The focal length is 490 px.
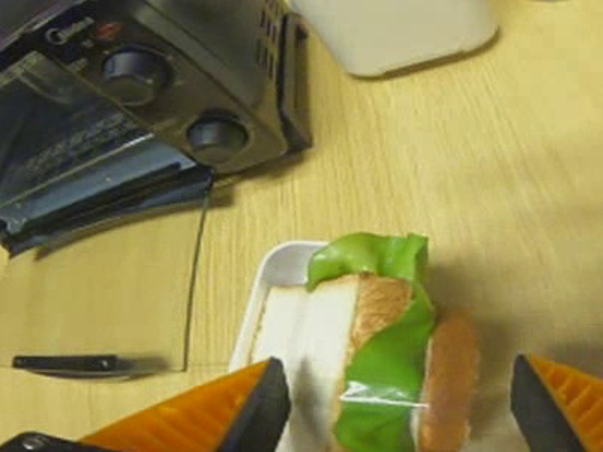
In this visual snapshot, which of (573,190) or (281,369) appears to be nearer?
(281,369)

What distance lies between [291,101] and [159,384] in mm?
250

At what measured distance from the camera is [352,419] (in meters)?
0.129

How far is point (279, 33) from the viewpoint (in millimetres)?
368

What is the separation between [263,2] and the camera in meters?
0.362

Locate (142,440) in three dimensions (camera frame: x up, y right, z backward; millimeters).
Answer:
(-57, -39, -101)

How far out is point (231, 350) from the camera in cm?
31.6

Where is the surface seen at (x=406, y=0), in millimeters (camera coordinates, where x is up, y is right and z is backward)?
(160, 60, -272)

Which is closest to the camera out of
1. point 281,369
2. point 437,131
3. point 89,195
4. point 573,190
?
point 281,369

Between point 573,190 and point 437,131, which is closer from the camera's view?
point 573,190

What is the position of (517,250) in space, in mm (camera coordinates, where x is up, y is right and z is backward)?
(-16, 114, -244)

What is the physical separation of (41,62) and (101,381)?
27.5cm

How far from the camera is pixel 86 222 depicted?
0.411m

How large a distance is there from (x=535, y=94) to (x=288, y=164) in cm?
17.9

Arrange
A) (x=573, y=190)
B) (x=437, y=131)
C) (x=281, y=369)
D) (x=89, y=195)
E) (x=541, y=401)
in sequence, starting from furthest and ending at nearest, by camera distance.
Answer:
(x=89, y=195)
(x=437, y=131)
(x=573, y=190)
(x=281, y=369)
(x=541, y=401)

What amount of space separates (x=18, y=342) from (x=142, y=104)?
13.99 inches

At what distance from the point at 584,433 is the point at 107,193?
391 millimetres

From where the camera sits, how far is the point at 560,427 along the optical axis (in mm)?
95

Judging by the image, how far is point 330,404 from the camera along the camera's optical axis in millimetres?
137

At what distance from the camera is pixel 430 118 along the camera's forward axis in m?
0.307

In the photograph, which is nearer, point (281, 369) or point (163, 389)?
point (281, 369)

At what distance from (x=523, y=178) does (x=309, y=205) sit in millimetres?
139

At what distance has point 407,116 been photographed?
1.039ft
